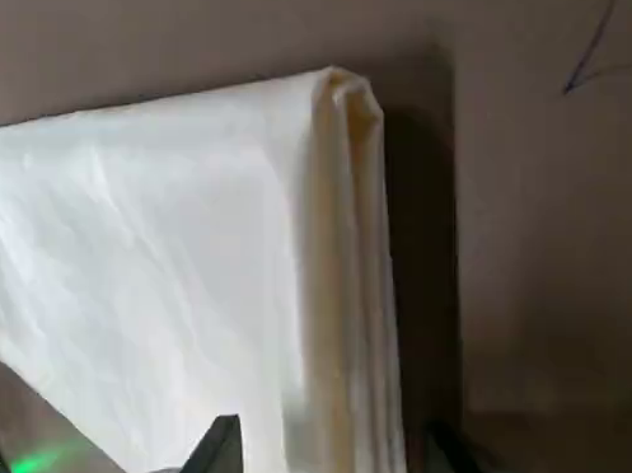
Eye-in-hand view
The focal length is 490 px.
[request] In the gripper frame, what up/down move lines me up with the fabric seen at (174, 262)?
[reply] up by 48 mm
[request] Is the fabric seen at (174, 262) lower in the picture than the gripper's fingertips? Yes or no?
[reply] no
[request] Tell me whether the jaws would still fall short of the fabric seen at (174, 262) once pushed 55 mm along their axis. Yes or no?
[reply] no
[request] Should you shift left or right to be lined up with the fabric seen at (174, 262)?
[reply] left
